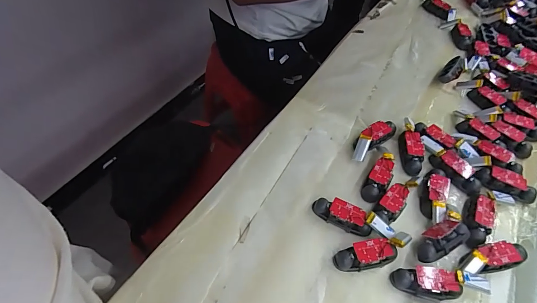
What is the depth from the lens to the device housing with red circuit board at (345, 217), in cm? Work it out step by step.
Edge pixels: (312, 202), (372, 230)
True size parallel to the image plane ≈ 6.9 cm
Apparent size = √((372 − 312)² + (230 − 202)²) = 66 px
Focal length ≈ 320 px
Depth = focal length × true size ÷ apparent size = 320 × 6.9 ÷ 66 = 33.5 cm
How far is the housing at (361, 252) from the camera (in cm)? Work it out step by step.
Edge pixels: (332, 261), (397, 248)
True size parallel to the image plane ≈ 6.4 cm
Apparent size = √((397 − 332)² + (261 − 248)²) = 66 px
Depth = focal length × true size ÷ apparent size = 320 × 6.4 ÷ 66 = 31.0 cm
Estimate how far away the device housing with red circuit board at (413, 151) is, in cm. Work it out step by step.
Edge pixels: (407, 117), (415, 176)
True size parallel to the image plane ≈ 7.4 cm
Apparent size = √((415 − 407)² + (176 − 117)²) = 60 px
Depth = focal length × true size ÷ apparent size = 320 × 7.4 ÷ 60 = 39.5 cm
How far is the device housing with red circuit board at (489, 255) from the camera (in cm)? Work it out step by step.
Edge pixels: (458, 264), (527, 252)
True size parallel to the image plane ≈ 6.9 cm
Apparent size = √((527 − 458)² + (264 − 252)²) = 70 px
Depth = focal length × true size ÷ apparent size = 320 × 6.9 ÷ 70 = 31.5 cm
